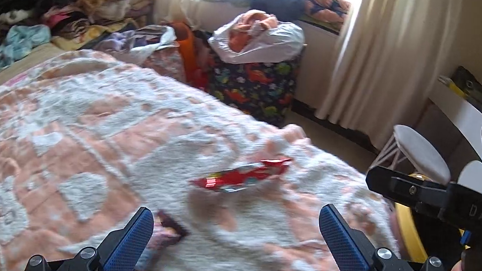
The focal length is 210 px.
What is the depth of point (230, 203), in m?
0.201
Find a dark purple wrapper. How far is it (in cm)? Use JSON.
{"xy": [169, 233], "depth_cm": 15.1}
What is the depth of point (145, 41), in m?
0.990
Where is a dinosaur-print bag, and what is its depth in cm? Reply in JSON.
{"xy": [254, 90], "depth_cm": 103.2}
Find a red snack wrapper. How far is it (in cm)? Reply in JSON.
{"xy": [241, 175], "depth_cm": 20.9}
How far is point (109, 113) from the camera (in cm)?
25.9
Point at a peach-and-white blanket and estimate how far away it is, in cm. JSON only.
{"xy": [63, 148], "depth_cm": 19.2}
